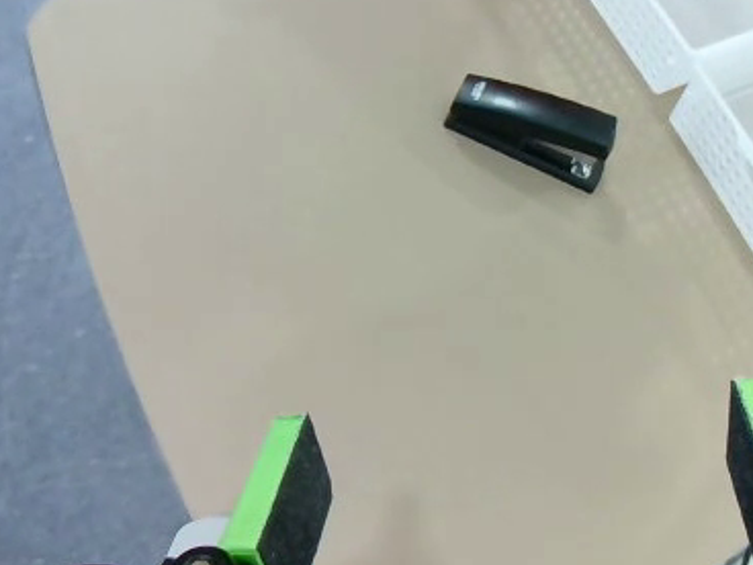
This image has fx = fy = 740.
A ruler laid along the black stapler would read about eleven centimetres.
